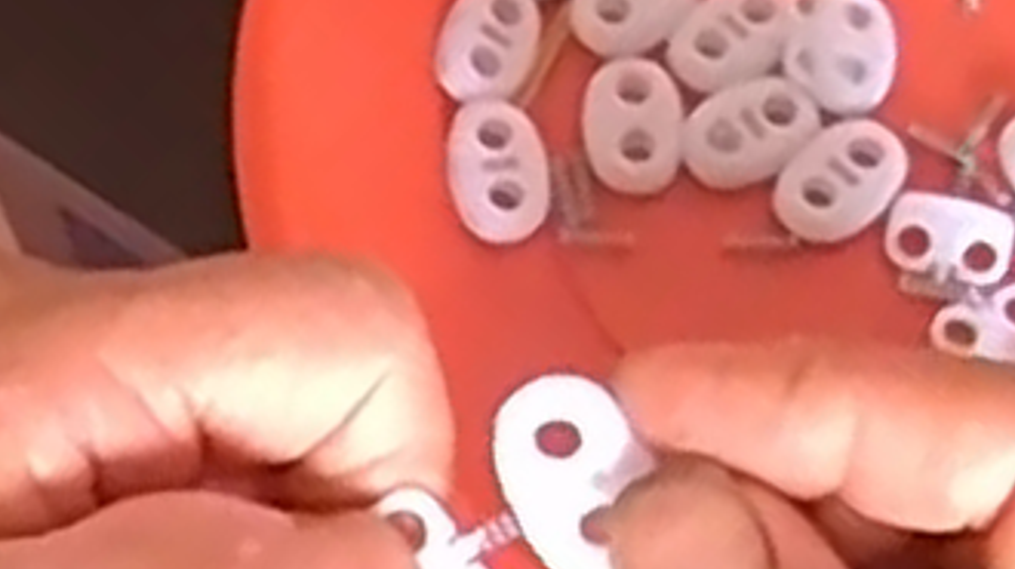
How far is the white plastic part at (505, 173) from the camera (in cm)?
32.2
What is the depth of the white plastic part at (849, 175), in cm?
32.2
